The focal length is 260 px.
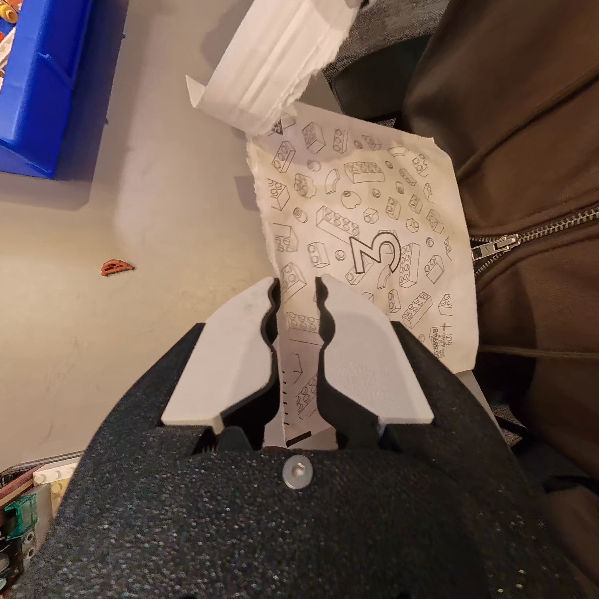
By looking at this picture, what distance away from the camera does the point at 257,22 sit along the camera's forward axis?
0.094 m

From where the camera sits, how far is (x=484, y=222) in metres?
0.188

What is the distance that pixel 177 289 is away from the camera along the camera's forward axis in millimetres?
198

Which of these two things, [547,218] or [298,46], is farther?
[547,218]

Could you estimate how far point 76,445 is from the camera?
0.180m

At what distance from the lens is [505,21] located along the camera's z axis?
0.154 m

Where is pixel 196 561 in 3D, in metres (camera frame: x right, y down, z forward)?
(-0.016, 0.040, 0.040)

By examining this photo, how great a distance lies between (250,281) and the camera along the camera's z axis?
0.206 metres

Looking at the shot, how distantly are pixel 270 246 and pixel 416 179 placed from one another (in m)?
0.125

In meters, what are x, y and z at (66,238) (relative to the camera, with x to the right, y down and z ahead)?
(-0.174, -0.046, 0.190)

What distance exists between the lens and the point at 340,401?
69 millimetres

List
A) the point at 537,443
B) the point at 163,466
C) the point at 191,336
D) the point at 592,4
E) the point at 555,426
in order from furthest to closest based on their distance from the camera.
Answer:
the point at 537,443
the point at 555,426
the point at 592,4
the point at 191,336
the point at 163,466

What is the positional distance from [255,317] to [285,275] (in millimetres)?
47

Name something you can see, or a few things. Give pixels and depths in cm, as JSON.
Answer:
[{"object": "brick-printed paper bag", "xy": [358, 218], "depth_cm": 16.0}]

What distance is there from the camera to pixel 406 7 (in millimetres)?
1260

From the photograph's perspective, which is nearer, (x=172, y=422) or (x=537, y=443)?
(x=172, y=422)

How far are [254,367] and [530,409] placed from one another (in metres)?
0.259

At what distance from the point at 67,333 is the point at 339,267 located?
0.199 meters
